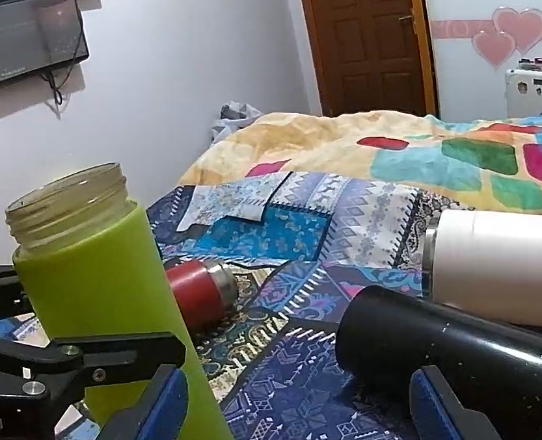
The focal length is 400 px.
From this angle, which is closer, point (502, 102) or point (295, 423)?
point (295, 423)

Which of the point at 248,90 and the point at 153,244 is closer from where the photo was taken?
the point at 153,244

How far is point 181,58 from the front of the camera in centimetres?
183.1

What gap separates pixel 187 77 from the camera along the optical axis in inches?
73.95

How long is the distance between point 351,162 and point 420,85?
218.9 cm

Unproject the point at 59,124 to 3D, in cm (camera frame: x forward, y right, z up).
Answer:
(131.0, -77.4, 37.2)

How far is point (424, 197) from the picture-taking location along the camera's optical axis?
55.8cm

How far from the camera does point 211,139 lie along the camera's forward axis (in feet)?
6.721

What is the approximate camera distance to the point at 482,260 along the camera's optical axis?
24.5cm

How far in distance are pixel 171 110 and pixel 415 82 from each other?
1.651m

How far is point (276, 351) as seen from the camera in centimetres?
30.2

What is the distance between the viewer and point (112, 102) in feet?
4.963

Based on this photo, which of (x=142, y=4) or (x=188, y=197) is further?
(x=142, y=4)

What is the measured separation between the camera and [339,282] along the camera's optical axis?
1.249 ft

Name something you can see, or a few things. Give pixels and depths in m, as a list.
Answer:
- green cup (112, 288): 0.137 m
- red flask (200, 286): 0.333 m
- white flask (518, 259): 0.231 m
- black flask (496, 363): 0.166 m

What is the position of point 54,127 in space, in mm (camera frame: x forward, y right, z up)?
(1293, -784, 360)

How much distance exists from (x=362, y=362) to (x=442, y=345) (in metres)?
0.052

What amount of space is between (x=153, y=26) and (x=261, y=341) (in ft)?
5.790
